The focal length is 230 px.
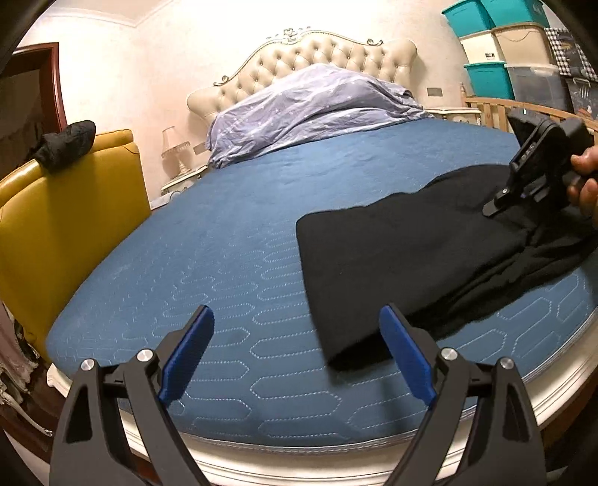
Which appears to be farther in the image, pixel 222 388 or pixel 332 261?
pixel 332 261

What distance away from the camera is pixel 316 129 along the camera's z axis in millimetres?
1348

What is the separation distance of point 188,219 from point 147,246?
147 mm

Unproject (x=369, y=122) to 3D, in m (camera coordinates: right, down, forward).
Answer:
(0.447, -0.812, 1.258)

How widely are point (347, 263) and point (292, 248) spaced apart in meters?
0.099

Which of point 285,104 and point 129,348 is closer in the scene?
point 129,348

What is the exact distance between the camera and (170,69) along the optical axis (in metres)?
1.689

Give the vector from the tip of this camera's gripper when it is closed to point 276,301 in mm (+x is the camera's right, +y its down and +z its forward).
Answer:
(-21, 15, 94)

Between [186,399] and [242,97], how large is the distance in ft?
7.873

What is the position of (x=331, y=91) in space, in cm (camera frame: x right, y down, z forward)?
(22.0, -104.8, 125.8)

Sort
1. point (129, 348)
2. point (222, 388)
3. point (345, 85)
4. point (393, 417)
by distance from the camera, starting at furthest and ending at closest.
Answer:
point (345, 85)
point (129, 348)
point (222, 388)
point (393, 417)

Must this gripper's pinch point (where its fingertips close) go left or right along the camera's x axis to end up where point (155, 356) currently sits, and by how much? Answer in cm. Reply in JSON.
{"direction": "left", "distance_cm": 5.2}

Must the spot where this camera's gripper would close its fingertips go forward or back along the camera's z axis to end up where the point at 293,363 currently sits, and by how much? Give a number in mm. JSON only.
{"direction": "forward", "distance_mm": 33}

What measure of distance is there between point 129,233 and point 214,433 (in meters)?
1.020

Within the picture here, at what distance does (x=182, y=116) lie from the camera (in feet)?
6.631

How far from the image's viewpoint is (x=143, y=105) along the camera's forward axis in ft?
5.675

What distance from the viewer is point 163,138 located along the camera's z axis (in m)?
2.065

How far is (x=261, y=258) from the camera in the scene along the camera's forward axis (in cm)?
30.3

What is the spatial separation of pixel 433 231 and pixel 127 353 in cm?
38.7

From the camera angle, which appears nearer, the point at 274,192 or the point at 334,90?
the point at 274,192

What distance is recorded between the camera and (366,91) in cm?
122.4

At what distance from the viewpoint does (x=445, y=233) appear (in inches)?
8.14

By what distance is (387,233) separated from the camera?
0.241m

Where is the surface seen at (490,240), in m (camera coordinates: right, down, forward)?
(0.189, -0.010, 0.170)

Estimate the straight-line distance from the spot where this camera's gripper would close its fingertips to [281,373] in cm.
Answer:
6.6

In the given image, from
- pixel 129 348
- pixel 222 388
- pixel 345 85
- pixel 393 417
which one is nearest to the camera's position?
pixel 393 417

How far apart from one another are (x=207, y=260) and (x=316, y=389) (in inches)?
10.90
